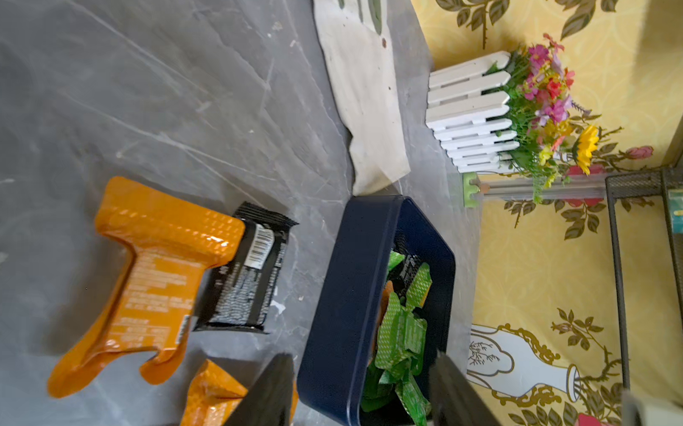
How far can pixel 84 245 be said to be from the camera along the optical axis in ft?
0.449

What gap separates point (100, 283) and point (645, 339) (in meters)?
0.836

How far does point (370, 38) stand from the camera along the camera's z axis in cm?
30.9

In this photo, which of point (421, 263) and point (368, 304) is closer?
point (368, 304)

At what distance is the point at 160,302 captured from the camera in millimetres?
145

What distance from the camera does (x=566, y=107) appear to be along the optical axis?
38.4 centimetres

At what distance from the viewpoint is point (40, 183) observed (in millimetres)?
126

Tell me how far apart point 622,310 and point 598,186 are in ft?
0.904

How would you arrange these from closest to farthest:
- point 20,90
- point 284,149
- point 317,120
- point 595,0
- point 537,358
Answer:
1. point 20,90
2. point 284,149
3. point 317,120
4. point 595,0
5. point 537,358

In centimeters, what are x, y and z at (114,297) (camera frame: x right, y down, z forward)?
(-10.1, 3.6, 13.3)

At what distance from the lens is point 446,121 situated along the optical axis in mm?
438

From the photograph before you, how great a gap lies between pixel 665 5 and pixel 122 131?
0.629 metres

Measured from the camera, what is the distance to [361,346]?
0.216 metres

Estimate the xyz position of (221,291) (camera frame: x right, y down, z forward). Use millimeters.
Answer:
(-71, 44, 173)

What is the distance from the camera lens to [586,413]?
0.539m

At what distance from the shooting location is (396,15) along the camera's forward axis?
0.377 m

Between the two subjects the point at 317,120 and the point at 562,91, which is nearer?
the point at 317,120

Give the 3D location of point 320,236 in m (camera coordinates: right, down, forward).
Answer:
(-0.018, 0.020, 0.259)

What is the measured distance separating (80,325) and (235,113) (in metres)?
0.134

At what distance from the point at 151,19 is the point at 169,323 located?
0.492 ft

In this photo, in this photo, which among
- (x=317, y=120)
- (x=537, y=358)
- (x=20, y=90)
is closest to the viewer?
(x=20, y=90)

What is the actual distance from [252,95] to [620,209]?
2.758 feet

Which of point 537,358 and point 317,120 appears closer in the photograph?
point 317,120
